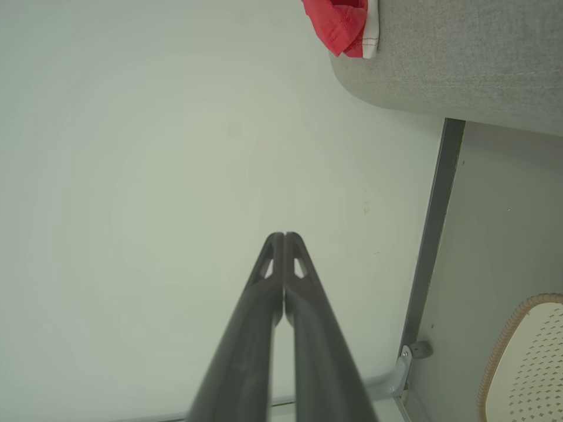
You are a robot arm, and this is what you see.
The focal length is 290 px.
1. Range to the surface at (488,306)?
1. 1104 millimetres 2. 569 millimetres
2.
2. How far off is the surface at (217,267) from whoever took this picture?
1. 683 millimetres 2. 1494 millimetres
1.
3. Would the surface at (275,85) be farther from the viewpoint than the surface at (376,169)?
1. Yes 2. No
2.
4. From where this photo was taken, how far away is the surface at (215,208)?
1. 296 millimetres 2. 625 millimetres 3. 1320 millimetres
2.
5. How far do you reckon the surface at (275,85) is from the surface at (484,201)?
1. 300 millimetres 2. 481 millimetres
2.
